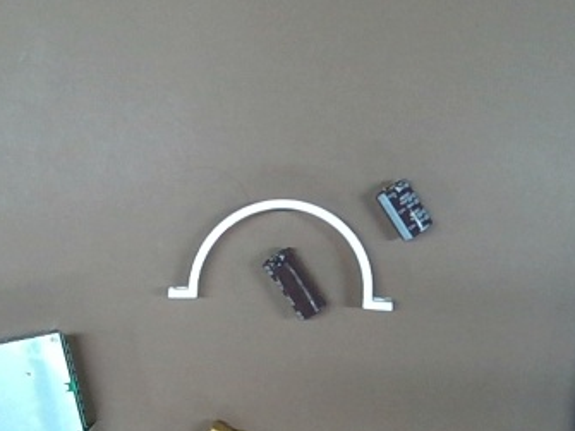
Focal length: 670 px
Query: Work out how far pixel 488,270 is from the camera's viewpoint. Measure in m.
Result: 0.617m or so.
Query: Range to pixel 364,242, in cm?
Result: Somewhere near 61.2cm.
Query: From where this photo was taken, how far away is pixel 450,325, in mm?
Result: The depth is 616mm.
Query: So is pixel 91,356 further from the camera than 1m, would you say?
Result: no
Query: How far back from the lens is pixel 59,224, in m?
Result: I'd say 0.600m.
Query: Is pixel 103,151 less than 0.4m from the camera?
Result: no
